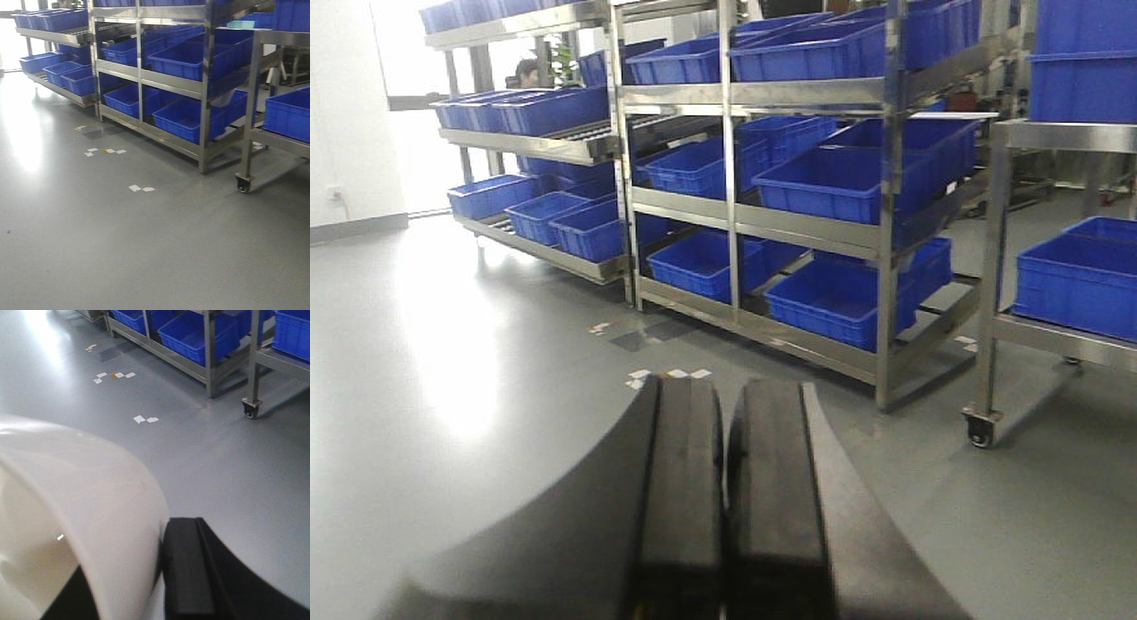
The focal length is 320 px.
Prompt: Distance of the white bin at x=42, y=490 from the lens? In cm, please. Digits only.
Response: 9

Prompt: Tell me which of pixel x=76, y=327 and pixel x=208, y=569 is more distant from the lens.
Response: pixel x=76, y=327

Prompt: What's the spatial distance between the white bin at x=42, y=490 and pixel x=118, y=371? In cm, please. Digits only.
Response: 228

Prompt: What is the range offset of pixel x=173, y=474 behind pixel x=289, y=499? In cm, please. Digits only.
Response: 19

